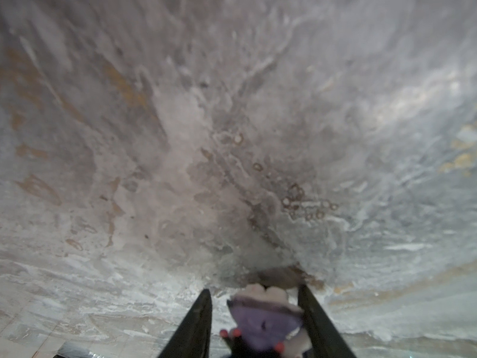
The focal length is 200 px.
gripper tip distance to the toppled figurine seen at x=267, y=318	0.5 in.
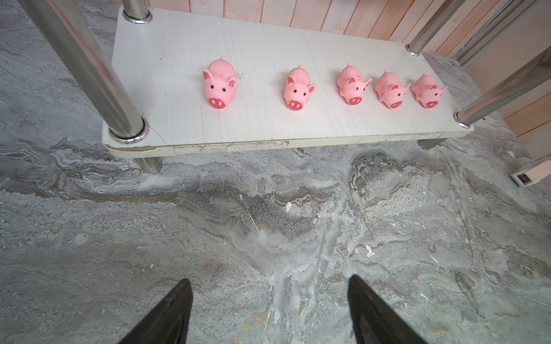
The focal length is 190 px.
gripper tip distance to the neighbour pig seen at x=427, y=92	13.3 in.
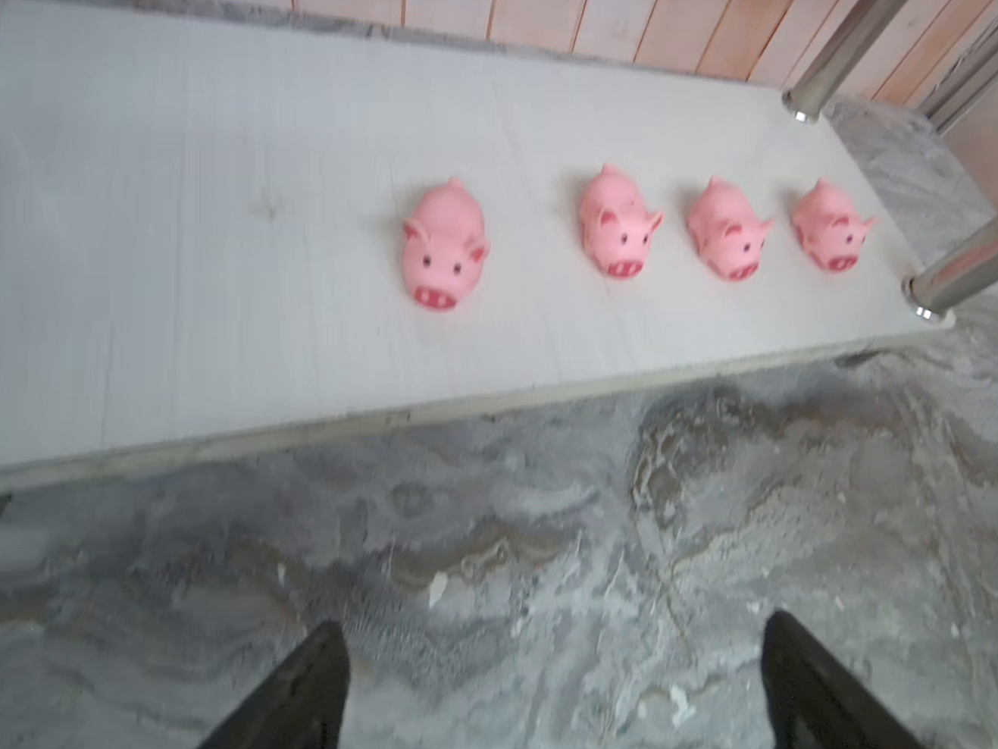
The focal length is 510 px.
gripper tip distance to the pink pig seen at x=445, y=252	5.1 in.
